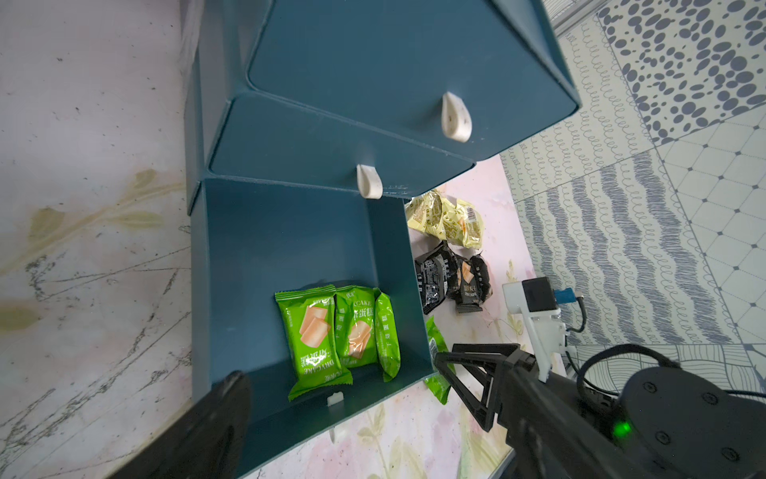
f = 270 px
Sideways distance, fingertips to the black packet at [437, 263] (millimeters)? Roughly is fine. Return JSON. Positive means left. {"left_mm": -75}
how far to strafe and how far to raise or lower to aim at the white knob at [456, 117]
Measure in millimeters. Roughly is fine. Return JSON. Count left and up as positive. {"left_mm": -38, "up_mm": 76}
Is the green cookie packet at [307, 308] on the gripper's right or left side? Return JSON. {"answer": "left"}
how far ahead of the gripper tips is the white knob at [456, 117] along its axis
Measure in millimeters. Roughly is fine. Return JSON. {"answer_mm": 78}
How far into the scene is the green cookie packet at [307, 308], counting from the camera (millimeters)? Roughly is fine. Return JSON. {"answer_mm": 237}
